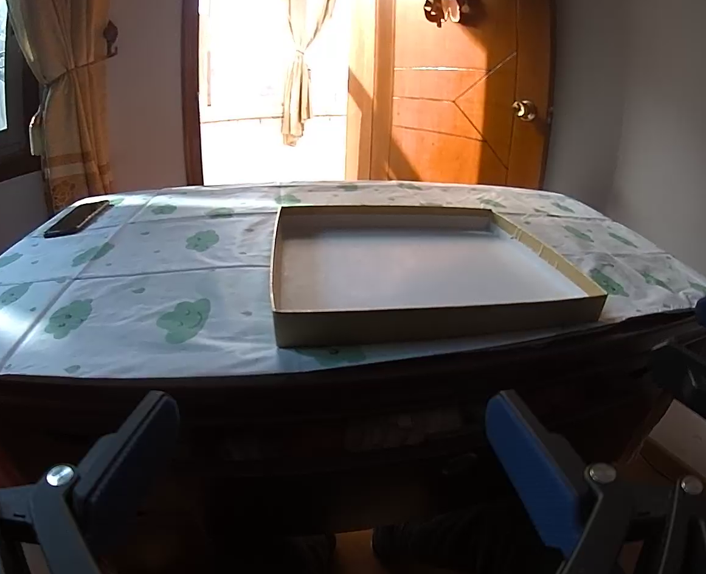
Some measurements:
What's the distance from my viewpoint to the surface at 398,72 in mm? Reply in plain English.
From the lens, the surface at 398,72 is about 1288 millimetres away.

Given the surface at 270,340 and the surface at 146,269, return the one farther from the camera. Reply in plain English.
For the surface at 270,340 versus the surface at 146,269, the deeper object is the surface at 146,269.

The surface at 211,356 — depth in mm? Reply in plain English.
The surface at 211,356 appears at a camera distance of 243 millimetres.

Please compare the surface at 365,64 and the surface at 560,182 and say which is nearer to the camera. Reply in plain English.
Depth-wise, of the surface at 365,64 and the surface at 560,182, the nearer is the surface at 560,182.

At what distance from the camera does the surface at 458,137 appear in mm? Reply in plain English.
The surface at 458,137 has a depth from the camera of 1190 millimetres.

